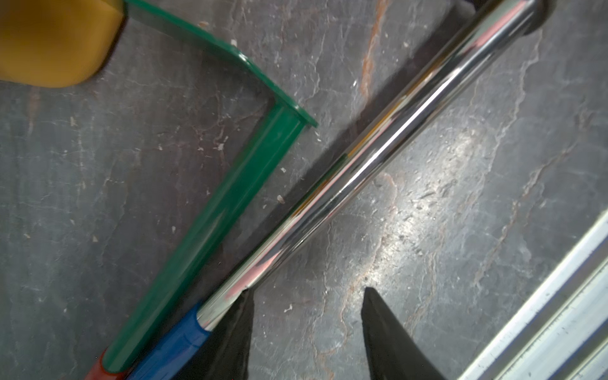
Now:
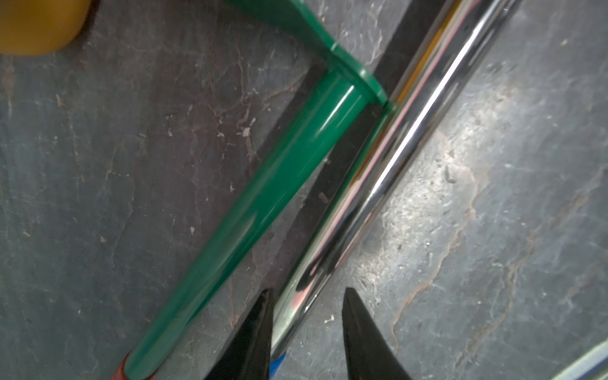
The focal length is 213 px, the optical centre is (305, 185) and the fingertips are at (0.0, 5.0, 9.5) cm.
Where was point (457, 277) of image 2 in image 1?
[389, 265]
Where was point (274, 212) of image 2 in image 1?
[236, 213]
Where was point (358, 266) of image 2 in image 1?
[310, 258]
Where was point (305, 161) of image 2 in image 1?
[259, 167]
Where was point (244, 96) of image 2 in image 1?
[220, 119]
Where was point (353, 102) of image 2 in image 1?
[294, 125]
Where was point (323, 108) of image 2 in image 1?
[272, 130]
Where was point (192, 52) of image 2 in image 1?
[181, 86]
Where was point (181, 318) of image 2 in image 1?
[153, 313]
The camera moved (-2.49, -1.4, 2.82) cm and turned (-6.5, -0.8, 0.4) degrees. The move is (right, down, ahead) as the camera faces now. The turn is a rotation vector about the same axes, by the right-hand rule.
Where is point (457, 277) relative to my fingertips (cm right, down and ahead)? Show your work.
Same point in image 1: (389, 265)
Lens distortion: small
Corrected for the turn = (389, 265) rotated by (6.5, 0.8, -0.4) degrees = (390, 238)
Disparity in x = 390 − 457 = -67 px
Pixels from centre = 390 − 305 = 85 px
Depth = (focal length × move right − pixels from centre × move ahead) / disparity = (213 × (-2.49) − 85 × 2.82) / (-67) = (-530.37 − 239.7) / (-67) = -770.07 / (-67) = 11.5 cm
Right of the camera ≈ 8.2 cm
Down from the camera ≈ 4.7 cm
From the fingertips = (right, down, depth) − fingertips = (8.2, 4.7, 11.5) − (0.0, 5.0, 9.5) = (8.2, -0.3, 2.0) cm
Between the fingers? no
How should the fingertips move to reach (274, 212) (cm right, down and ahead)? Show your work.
Same point in image 1: (236, 213)
Lens distortion: small
Corrected for the turn = (236, 213) rotated by (6.5, 0.8, -0.4) degrees = (240, 189)
Disparity in x = 240 − 274 = -34 px
Pixels from centre = 240 − 305 = -65 px
Depth = (focal length × move right − pixels from centre × move ahead) / disparity = (213 × (-2.49) − (-65) × 2.82) / (-34) = (-530.37 − (-183.3)) / (-34) = -347.07 / (-34) = 10.2 cm
Right of the camera = (x − centre x) × depth / focal length = (274 − 305) × 10.2 / 213 = -1.5 cm
Down from the camera = (y − centre y) × depth / focal length = (212 − 185) × 10.2 / 213 = 1.3 cm
From the fingertips = (right, down, depth) − fingertips = (-1.5, 1.3, 10.2) − (0.0, 5.0, 9.5) = (-1.5, -3.7, 0.7) cm
Between the fingers? no
